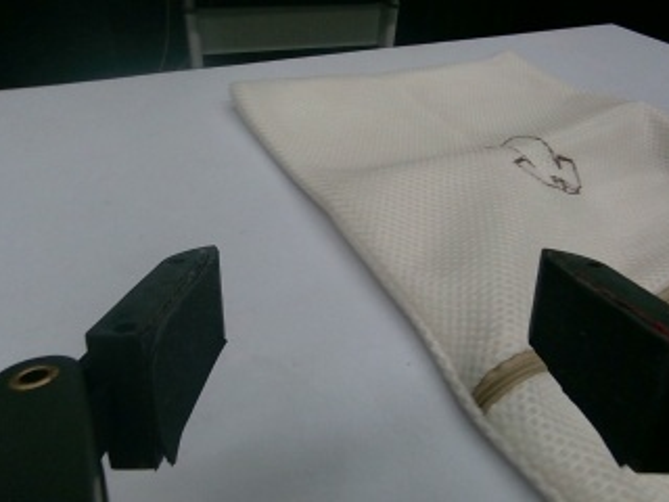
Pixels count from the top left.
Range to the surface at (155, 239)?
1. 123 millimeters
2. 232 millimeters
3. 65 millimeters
2. 232 millimeters
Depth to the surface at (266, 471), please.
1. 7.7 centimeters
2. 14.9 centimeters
2. 14.9 centimeters
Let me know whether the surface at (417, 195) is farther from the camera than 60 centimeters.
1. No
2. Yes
1. No
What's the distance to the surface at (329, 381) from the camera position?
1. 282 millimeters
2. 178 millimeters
2. 178 millimeters
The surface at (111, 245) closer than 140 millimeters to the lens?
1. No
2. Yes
1. No
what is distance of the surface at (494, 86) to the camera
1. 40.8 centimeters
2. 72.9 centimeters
1. 40.8 centimeters
